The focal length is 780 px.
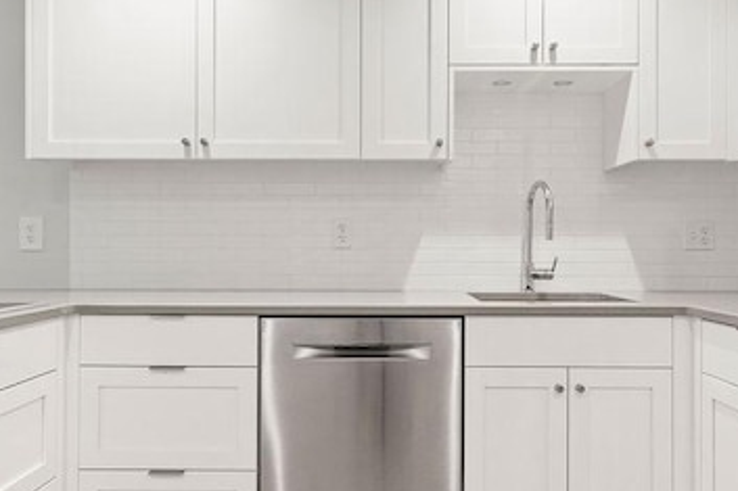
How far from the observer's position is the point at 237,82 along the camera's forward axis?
2.67 meters

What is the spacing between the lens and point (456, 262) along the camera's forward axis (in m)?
2.96

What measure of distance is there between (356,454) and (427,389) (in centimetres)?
28

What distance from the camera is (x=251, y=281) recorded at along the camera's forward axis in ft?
9.73

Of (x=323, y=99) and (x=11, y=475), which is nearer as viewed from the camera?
(x=11, y=475)

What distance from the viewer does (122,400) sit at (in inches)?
91.9

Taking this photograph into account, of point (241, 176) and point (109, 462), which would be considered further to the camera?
point (241, 176)

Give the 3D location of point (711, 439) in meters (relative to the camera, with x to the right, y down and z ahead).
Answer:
(0.97, 0.55, 2.17)

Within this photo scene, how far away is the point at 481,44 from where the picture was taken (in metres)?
2.65

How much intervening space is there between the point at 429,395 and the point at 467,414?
0.42 feet

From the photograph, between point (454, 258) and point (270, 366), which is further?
point (454, 258)

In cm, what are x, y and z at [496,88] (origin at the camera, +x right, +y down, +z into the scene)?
(48, -58, 291)

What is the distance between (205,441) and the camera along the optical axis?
91.3 inches

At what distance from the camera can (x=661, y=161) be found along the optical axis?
2.84 metres

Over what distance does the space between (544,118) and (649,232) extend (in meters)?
0.59

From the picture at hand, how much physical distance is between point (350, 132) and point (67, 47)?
3.28 feet

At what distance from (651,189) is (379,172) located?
1.03 m

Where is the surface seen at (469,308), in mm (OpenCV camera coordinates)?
(299, 186, 2308)

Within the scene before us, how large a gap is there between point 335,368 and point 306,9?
1225 millimetres

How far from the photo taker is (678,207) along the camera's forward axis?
2939 millimetres

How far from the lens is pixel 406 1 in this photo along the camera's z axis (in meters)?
2.66
